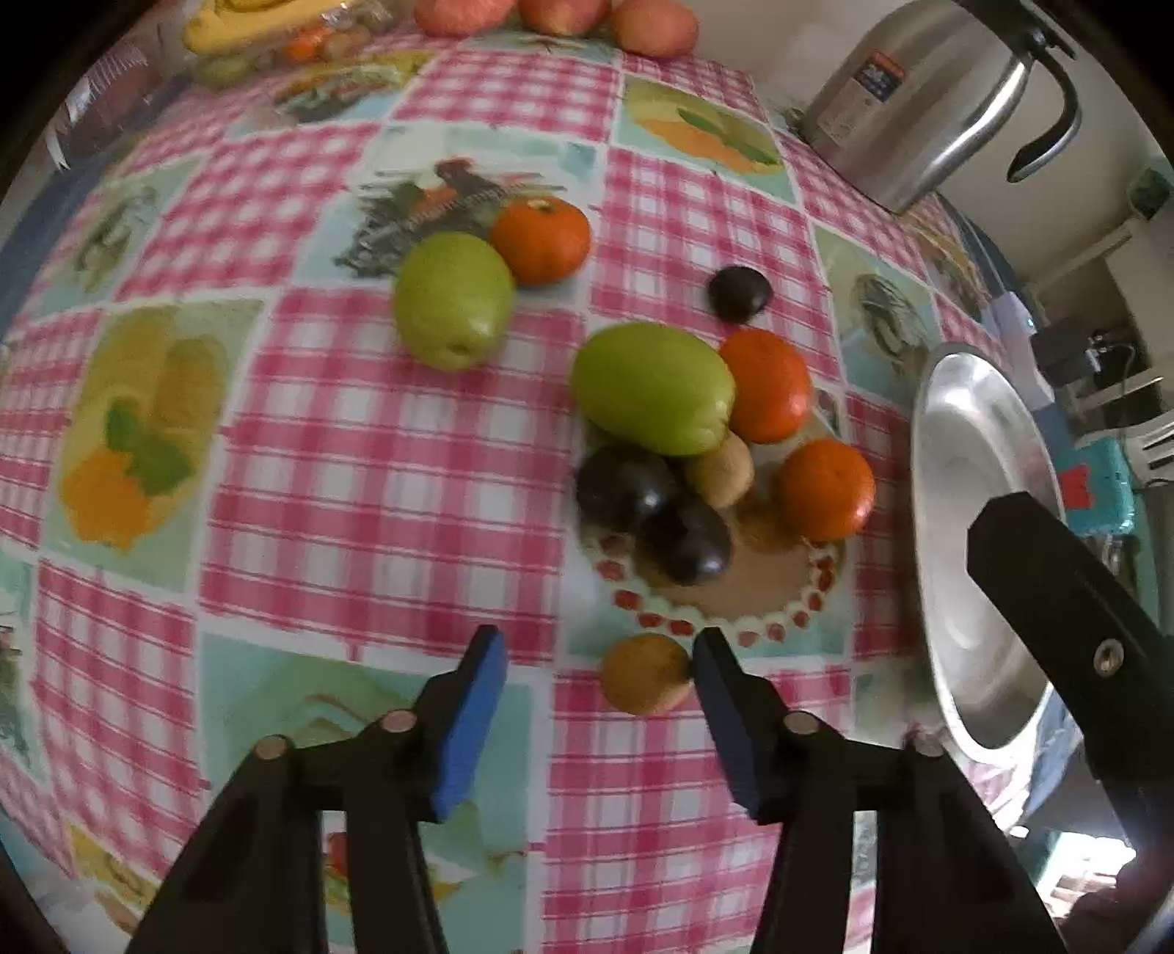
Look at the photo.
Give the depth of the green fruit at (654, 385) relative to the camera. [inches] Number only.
4.8
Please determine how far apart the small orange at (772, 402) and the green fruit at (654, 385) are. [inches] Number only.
1.7
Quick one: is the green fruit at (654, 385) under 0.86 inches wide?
nope
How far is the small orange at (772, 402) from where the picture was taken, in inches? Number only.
5.3
